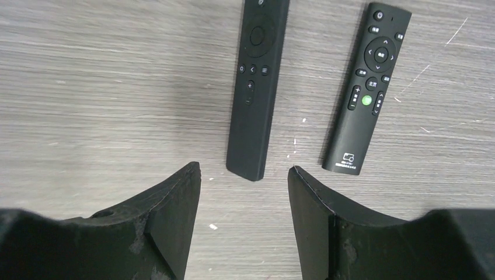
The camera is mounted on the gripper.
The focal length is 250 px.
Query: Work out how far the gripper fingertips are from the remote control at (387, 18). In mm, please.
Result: 182mm
